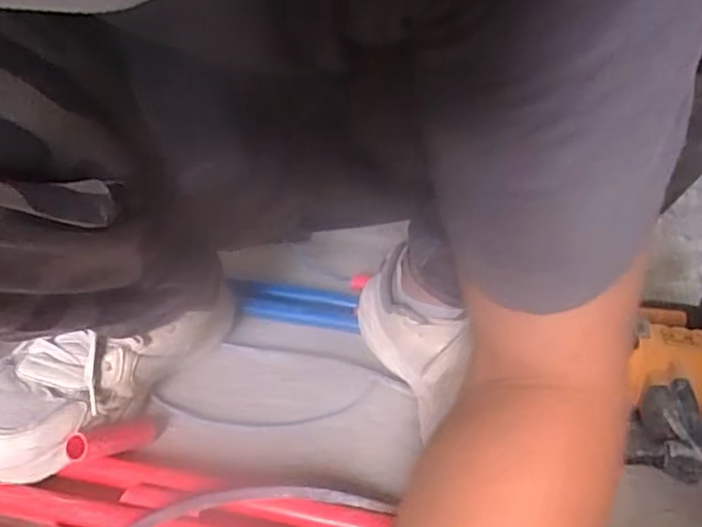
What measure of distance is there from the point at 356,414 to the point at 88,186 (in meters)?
0.374

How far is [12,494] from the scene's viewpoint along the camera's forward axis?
40.8 centimetres

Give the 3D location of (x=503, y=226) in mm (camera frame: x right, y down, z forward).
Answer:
(60, -15, 242)

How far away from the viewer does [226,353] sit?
617mm

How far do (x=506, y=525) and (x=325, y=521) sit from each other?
0.633 feet

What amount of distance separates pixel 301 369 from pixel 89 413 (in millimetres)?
210

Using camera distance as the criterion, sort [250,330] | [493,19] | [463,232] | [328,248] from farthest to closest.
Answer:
[328,248], [250,330], [463,232], [493,19]

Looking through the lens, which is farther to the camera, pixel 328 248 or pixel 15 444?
pixel 328 248

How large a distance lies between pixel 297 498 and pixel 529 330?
0.752 ft

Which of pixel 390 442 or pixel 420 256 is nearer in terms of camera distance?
pixel 420 256

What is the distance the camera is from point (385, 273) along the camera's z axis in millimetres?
555

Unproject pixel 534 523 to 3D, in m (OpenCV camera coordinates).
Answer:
(0.073, 0.103, 0.247)

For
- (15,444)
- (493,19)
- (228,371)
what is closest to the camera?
(493,19)

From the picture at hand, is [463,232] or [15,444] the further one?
[15,444]

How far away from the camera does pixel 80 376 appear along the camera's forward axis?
0.454m

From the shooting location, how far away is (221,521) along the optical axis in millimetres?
412

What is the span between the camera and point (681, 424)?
47.9cm

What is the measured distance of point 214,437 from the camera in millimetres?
511

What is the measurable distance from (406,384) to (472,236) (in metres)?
0.345

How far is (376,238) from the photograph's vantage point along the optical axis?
2.896ft

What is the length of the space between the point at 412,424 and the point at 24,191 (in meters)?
0.398

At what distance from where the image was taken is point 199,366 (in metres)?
0.587

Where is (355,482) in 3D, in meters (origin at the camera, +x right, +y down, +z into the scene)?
(0.004, 0.169, 0.479)
